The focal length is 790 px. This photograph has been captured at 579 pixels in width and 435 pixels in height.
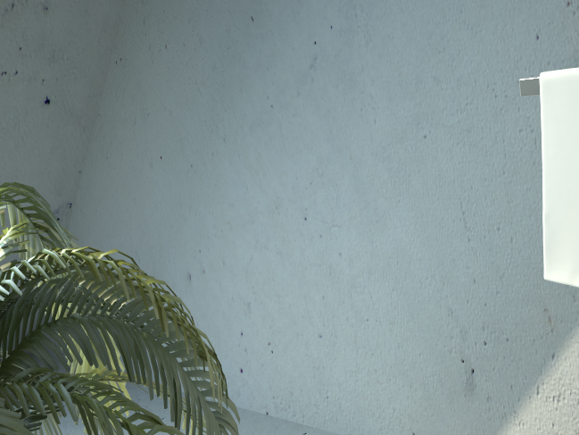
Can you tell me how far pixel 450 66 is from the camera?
1625 millimetres

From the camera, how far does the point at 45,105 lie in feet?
7.65

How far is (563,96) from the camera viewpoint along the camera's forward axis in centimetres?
127

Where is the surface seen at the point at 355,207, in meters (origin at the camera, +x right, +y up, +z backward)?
(0.16, 0.02, -1.88)

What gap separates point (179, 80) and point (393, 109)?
726 millimetres

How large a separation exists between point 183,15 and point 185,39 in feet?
0.21

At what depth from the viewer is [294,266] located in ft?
6.74

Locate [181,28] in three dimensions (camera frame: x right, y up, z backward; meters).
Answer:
(-0.30, 0.52, -2.15)

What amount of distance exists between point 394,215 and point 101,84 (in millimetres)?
1114

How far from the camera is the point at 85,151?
257 cm

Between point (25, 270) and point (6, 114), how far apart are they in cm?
115

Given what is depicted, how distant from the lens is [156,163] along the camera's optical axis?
7.71 feet

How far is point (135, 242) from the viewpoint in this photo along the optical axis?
2507 mm

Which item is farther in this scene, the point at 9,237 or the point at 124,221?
the point at 124,221

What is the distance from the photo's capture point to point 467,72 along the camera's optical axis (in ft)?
5.25

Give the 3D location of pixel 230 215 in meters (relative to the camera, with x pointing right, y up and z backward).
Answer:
(-0.16, 0.01, -2.18)

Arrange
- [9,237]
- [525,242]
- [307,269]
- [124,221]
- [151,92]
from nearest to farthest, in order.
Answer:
1. [9,237]
2. [525,242]
3. [307,269]
4. [151,92]
5. [124,221]

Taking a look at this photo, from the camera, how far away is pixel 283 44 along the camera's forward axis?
6.29ft

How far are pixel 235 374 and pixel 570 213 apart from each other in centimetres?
126

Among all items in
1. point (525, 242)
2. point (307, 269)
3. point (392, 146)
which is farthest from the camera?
point (307, 269)

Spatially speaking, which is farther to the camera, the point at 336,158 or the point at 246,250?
the point at 246,250

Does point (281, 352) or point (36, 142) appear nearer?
point (281, 352)

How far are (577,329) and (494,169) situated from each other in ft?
1.15
